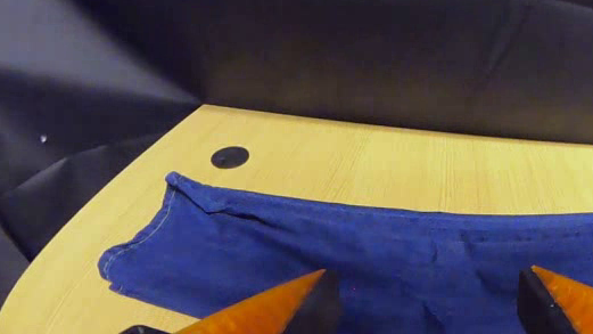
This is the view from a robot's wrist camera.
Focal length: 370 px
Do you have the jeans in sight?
yep
